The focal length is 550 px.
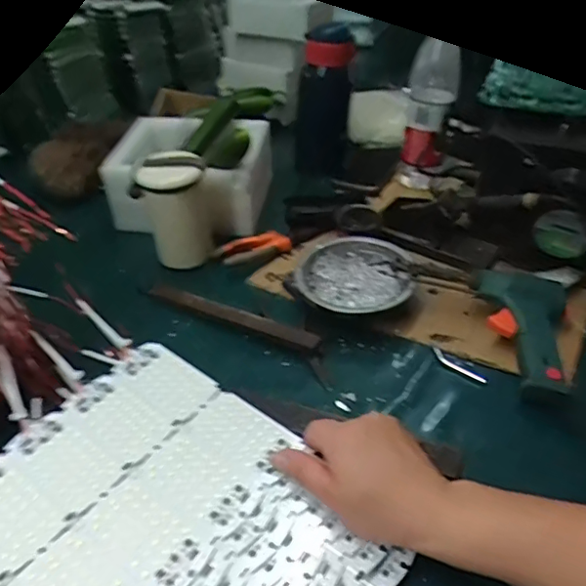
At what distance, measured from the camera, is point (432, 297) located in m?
0.60

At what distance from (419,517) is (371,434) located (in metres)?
0.06

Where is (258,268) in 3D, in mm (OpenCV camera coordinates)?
(-42, -30, 667)

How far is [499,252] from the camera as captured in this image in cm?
66.5

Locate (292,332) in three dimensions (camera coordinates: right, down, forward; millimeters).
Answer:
(0, 40, 560)

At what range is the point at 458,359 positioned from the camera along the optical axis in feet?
1.78

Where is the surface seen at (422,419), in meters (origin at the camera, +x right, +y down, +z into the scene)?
(0.118, 0.115, 0.500)

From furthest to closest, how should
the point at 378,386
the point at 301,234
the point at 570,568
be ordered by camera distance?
the point at 301,234
the point at 378,386
the point at 570,568

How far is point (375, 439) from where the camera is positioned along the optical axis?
38.4 cm

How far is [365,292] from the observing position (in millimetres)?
607

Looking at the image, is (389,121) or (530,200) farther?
(389,121)

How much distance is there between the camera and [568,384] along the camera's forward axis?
508 millimetres

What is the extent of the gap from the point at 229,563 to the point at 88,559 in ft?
0.30

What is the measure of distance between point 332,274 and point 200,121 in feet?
0.96

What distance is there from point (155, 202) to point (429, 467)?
0.41 metres

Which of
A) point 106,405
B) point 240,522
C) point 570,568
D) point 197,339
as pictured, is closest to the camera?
point 570,568

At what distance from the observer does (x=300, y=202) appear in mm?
773

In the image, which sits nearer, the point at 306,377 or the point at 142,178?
the point at 306,377

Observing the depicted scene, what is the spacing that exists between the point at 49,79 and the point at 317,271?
1.651 ft

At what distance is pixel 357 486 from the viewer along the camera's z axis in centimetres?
37.3

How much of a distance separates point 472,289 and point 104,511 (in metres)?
0.40

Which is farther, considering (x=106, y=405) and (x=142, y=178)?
(x=142, y=178)

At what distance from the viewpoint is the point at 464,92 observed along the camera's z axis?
0.68m
